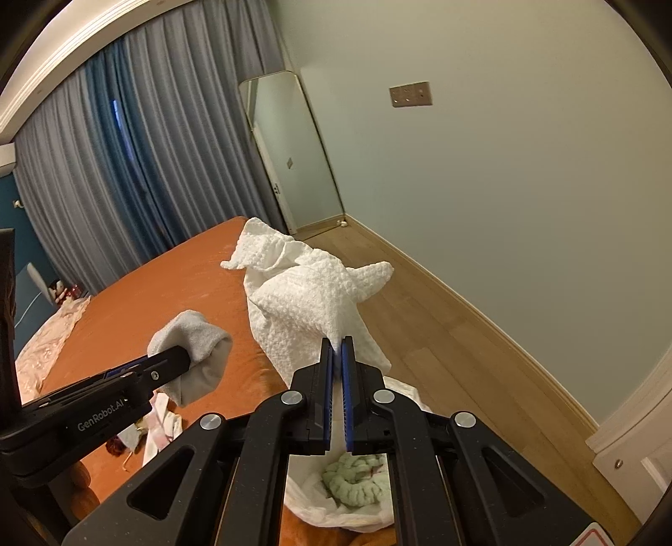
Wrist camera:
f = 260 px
The range from the camera to the crumpled paper towel near (307, 294) is 0.128 m.
Of the surface at (287, 274) and the surface at (253, 355), the one nearer the lens is the surface at (287, 274).
The distance separating the crumpled paper towel near (307, 294) and the surface at (200, 167) is roughly 2.072 m.
The range from the camera to the surface at (200, 167) is 1.679 m.
The surface at (519, 253) sits 0.680 m from the camera.
The scene depth at the surface at (511, 172) is 0.579 m.
